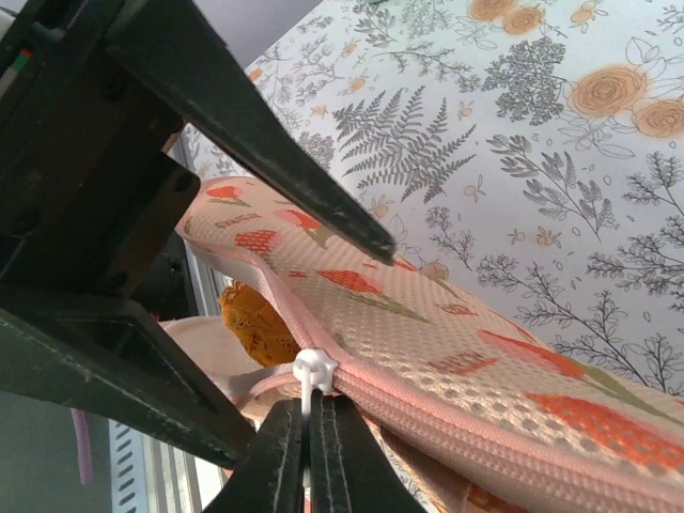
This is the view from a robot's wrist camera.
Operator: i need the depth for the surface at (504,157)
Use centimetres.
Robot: 32.7 centimetres
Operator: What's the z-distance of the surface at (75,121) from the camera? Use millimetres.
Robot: 102 millimetres
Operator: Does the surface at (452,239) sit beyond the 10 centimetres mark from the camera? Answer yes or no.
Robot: yes
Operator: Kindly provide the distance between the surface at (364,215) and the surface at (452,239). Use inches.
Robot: 8.9 inches
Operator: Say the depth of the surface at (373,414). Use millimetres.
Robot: 89 millimetres
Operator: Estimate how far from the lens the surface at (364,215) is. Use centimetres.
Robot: 10.3 centimetres
